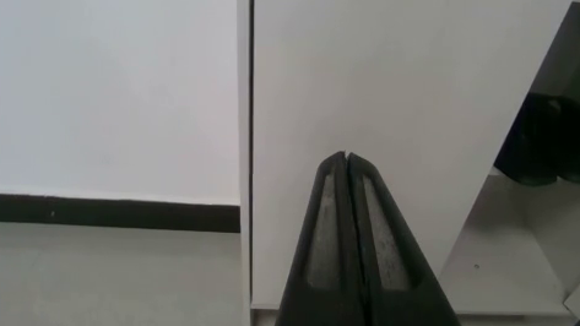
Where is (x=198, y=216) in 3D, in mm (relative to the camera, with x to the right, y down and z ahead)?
(-161, 94, 718)

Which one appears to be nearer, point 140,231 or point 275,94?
point 275,94

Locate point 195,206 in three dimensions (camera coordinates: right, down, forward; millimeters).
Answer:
(-163, 76, 707)

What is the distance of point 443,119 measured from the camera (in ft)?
1.03

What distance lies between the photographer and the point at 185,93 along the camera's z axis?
1.938 ft

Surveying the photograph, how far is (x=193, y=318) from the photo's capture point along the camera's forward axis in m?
0.61

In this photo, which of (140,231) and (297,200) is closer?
(297,200)

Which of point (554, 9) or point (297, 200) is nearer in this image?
point (554, 9)

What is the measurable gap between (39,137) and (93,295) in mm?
257

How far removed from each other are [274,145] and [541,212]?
0.51 m

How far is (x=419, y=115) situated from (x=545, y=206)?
1.414 ft

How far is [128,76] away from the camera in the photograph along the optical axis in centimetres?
57.8

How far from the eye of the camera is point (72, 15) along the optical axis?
20.94 inches

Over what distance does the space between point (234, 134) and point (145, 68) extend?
15.4 centimetres

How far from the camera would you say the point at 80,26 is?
540 mm

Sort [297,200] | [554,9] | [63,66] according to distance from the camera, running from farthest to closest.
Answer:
1. [63,66]
2. [297,200]
3. [554,9]

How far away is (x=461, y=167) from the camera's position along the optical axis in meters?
0.35

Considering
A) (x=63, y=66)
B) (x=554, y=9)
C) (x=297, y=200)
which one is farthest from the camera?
(x=63, y=66)

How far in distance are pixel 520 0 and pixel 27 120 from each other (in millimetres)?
653

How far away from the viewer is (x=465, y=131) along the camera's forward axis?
0.32 m

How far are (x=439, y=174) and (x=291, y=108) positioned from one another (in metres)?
0.15

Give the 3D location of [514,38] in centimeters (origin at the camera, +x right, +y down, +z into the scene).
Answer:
(15.9, -8.8, 27.8)

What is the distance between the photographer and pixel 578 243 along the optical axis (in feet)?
1.72
